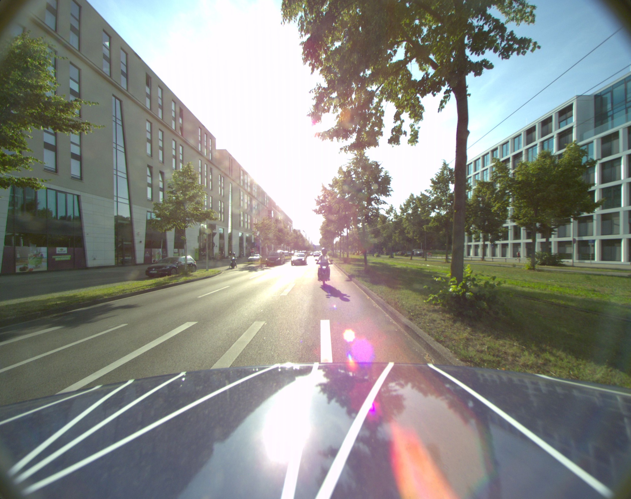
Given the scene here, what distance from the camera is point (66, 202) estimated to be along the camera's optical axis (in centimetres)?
1923

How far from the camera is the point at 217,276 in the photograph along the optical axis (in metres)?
16.3

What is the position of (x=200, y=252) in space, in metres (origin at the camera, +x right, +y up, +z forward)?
(-21.20, -0.15, 40.53)

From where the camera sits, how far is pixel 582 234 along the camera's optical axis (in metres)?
32.1

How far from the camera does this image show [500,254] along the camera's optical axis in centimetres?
4630

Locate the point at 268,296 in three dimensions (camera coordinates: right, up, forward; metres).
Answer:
(-1.89, -1.74, 8.68)

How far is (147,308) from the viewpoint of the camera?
23.6ft

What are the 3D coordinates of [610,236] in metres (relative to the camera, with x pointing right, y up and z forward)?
(37.95, 1.98, 28.61)

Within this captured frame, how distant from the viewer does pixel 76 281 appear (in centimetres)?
1464

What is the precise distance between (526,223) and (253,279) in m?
29.6

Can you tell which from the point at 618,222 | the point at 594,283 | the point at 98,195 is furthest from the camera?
the point at 618,222

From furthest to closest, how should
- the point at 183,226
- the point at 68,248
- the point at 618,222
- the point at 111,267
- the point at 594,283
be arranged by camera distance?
the point at 618,222 → the point at 111,267 → the point at 68,248 → the point at 183,226 → the point at 594,283

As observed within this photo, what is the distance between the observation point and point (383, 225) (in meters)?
45.4

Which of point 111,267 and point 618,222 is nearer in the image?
point 111,267

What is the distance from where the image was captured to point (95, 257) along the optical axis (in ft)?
70.5

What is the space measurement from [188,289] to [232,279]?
4027 millimetres

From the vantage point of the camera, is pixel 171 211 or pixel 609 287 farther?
pixel 171 211

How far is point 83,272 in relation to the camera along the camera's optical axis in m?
19.3

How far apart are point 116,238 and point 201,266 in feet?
28.9

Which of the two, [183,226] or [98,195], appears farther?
[98,195]

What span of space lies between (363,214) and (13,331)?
44.6 feet

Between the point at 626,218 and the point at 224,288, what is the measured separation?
1814 inches

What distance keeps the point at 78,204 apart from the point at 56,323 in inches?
853
